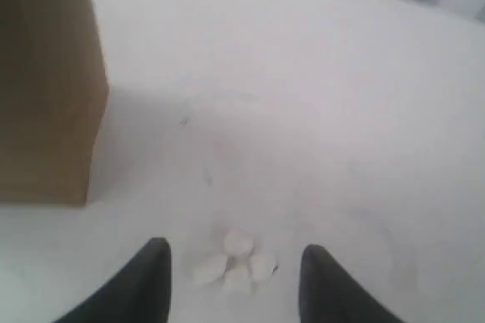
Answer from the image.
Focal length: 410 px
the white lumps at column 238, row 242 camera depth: 37.2 cm.
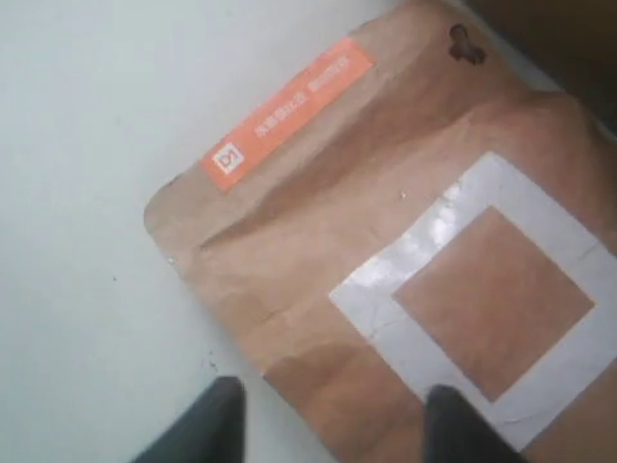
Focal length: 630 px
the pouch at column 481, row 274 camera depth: 17.4 cm.
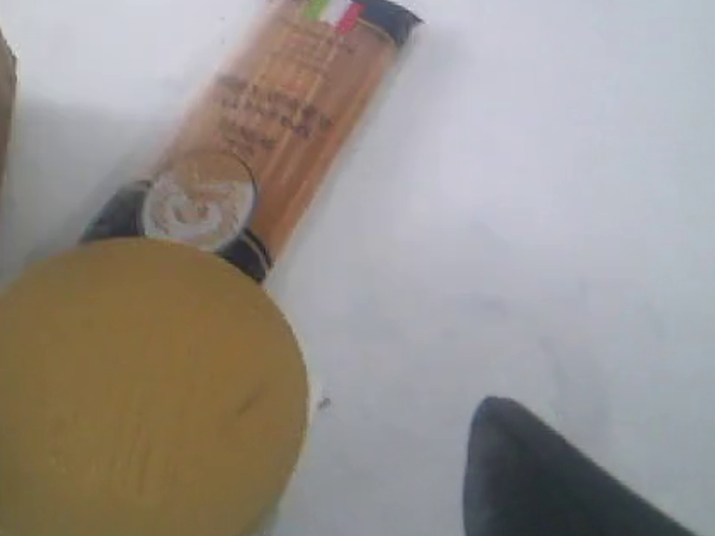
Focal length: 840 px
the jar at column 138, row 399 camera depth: 20.8 cm.
